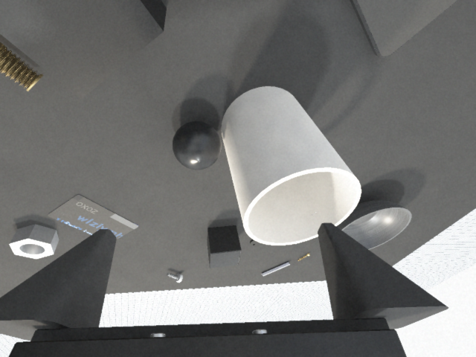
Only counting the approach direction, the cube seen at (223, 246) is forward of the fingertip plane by 3.5 in.
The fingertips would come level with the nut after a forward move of 3.1 in.
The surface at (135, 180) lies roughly 7.0 in from the fingertips.
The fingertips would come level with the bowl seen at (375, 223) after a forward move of 5.9 in.
